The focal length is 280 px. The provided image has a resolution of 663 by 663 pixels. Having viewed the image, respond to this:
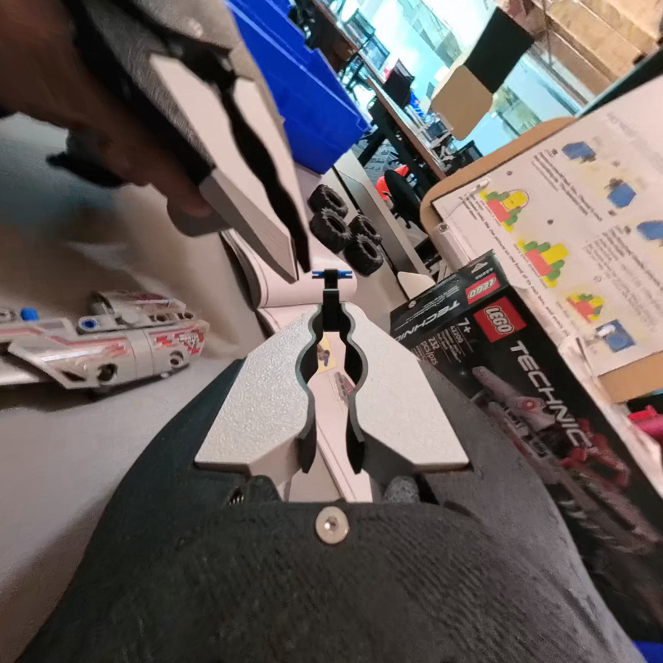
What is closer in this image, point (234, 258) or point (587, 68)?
point (234, 258)

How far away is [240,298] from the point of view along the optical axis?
222mm

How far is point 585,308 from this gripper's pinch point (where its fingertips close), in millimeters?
335

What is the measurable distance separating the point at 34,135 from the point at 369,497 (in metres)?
0.33

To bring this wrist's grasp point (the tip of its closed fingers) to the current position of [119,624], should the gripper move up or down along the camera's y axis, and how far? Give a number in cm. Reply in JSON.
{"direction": "down", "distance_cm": 5.6}

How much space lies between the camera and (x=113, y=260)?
17.1cm

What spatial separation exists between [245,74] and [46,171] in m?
0.14

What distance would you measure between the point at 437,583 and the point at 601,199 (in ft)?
1.53

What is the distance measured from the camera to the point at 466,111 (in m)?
1.57

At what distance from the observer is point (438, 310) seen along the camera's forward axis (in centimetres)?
29.6

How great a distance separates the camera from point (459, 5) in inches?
177.57

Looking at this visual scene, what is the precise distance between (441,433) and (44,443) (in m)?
0.15

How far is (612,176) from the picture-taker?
33.5 centimetres

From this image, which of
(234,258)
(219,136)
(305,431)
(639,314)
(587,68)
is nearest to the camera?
(305,431)

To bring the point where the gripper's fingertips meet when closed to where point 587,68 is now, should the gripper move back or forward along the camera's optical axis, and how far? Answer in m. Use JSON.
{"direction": "forward", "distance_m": 4.713}

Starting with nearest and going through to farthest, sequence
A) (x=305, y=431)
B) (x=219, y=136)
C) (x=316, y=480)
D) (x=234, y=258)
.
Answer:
(x=305, y=431) → (x=219, y=136) → (x=316, y=480) → (x=234, y=258)

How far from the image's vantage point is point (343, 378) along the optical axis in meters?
0.25

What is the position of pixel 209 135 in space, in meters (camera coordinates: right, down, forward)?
(-0.051, -0.082, 0.117)

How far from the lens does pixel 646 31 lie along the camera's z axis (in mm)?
3578

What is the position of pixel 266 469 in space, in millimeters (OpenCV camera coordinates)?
(-15, 32, 65)

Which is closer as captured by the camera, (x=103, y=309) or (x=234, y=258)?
(x=103, y=309)

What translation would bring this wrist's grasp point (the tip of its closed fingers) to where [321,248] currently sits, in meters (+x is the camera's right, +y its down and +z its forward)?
(-0.012, -0.083, 0.174)

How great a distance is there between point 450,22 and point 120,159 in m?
7.03

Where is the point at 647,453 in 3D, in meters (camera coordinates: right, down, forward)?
(0.246, 0.095, 0.217)

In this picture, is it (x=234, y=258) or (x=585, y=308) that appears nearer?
(x=234, y=258)

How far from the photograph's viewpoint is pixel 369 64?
14.773 feet
